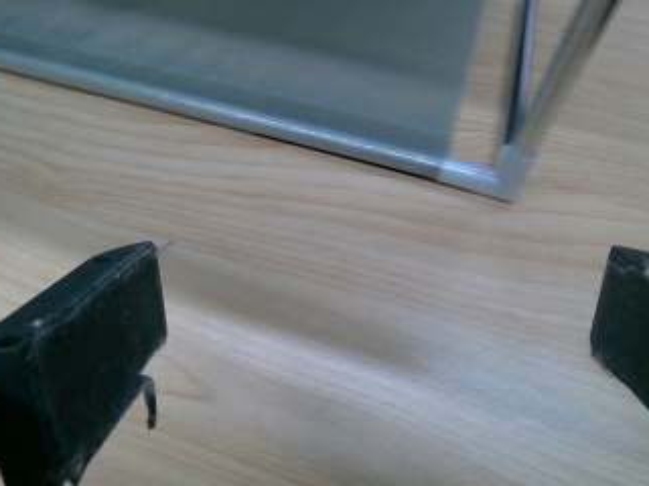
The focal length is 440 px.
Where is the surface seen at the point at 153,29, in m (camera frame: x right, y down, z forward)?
(-0.101, -0.126, 0.262)

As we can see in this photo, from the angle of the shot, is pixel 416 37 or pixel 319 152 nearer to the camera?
pixel 319 152

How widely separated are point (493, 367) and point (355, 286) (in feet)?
0.181

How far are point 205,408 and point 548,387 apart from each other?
0.111 m

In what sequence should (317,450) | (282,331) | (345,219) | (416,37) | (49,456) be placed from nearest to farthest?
(49,456)
(317,450)
(282,331)
(345,219)
(416,37)

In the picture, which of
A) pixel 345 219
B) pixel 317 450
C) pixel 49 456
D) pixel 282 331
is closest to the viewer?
pixel 49 456

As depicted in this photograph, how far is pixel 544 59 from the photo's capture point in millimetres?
262

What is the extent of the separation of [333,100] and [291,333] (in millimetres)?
130

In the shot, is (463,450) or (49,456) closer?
(49,456)

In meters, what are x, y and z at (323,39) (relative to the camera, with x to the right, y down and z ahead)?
(0.000, -0.121, 0.261)

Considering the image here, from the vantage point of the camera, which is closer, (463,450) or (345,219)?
(463,450)

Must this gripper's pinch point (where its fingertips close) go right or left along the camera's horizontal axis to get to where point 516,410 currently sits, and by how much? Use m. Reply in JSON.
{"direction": "right", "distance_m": 0.049}

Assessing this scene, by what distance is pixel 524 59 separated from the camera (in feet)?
0.815

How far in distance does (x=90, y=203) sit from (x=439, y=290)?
14.6cm

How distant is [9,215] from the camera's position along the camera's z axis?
0.593 feet

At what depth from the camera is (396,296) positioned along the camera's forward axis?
6.41 inches

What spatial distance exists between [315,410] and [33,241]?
0.127 meters

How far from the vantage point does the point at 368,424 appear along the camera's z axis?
0.136 meters

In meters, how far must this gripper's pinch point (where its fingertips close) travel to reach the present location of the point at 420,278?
0.061

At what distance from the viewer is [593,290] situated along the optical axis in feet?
0.543

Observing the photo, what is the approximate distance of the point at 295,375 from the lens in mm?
144

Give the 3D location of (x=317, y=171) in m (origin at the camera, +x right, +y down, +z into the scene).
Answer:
(-0.003, -0.033, 0.200)

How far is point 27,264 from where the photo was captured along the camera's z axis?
0.549 feet

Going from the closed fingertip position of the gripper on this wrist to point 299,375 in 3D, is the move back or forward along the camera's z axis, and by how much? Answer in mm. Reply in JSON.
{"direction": "forward", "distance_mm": 32}

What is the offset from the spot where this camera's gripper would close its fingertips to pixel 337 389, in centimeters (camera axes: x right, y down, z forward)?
(-0.8, 4.1, 3.0)

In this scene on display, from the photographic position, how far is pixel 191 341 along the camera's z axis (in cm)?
15.1

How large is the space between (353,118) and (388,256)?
0.081m
